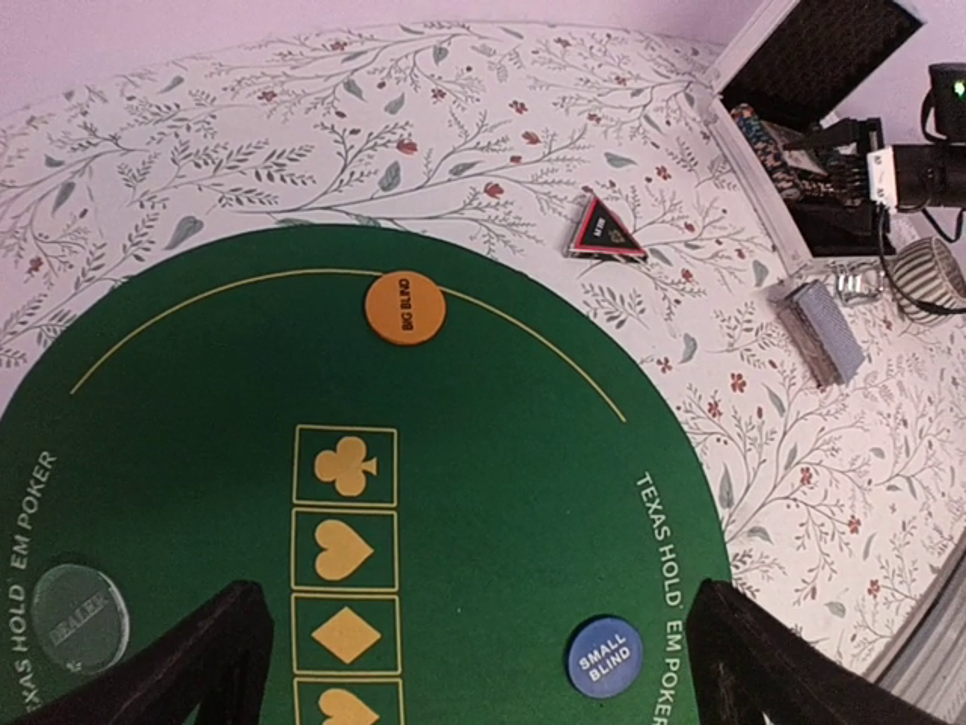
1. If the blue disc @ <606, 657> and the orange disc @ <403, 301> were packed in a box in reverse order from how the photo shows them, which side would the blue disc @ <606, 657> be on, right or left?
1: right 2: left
2: left
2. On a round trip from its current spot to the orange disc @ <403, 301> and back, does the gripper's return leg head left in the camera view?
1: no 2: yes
1: no
